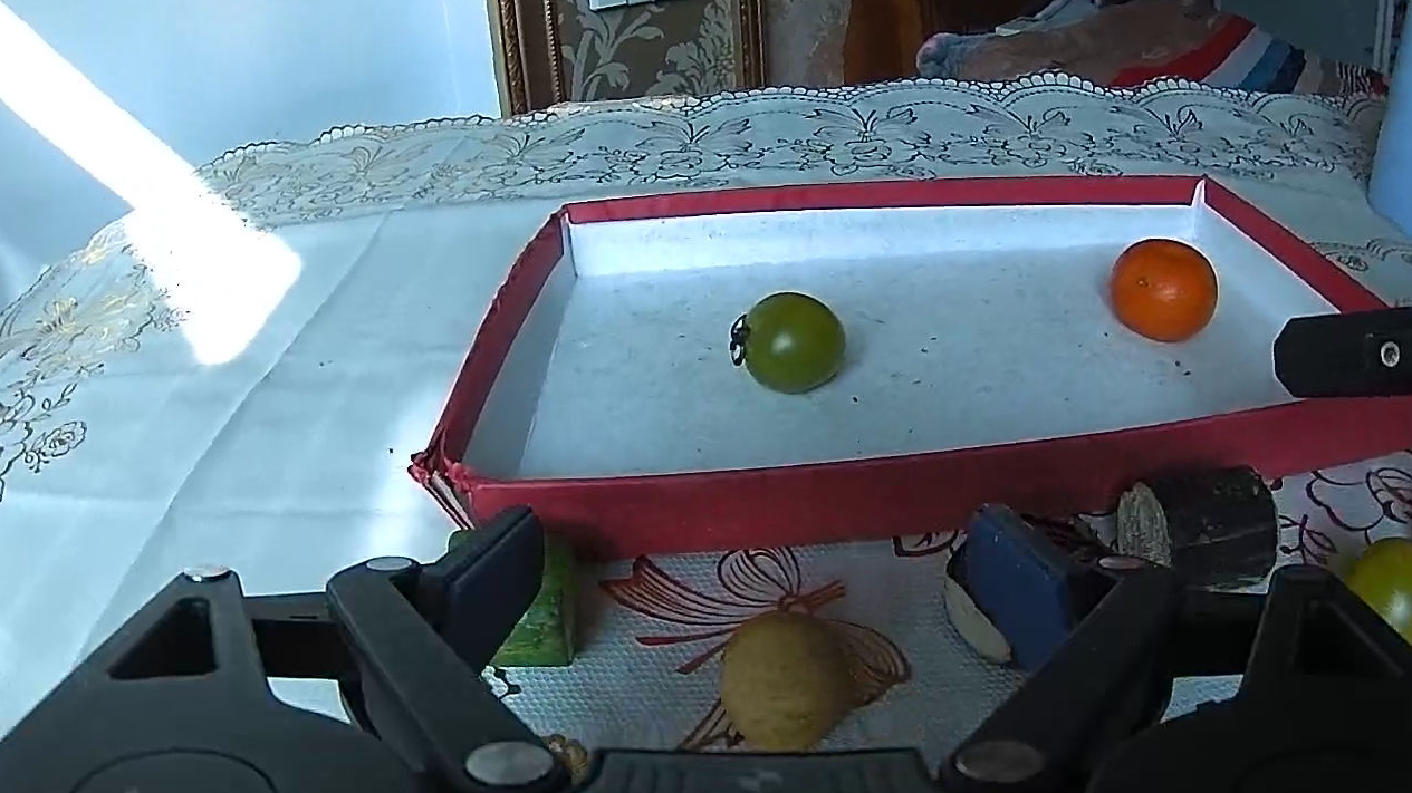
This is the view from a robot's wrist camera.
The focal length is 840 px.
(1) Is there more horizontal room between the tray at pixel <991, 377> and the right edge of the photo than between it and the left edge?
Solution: no
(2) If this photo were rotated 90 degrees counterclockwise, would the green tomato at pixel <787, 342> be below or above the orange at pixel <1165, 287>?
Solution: below
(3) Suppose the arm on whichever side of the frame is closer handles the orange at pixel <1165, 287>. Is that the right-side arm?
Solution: yes
